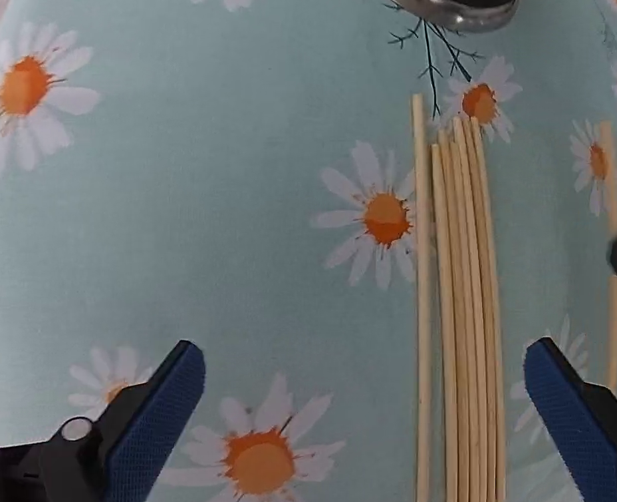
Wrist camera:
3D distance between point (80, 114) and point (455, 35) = 16.7 cm
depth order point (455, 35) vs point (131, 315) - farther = point (455, 35)
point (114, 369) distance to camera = 12.4 cm
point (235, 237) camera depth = 13.8 cm
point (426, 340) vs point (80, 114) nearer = point (80, 114)
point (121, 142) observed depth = 12.7 cm
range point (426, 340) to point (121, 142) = 13.6 cm
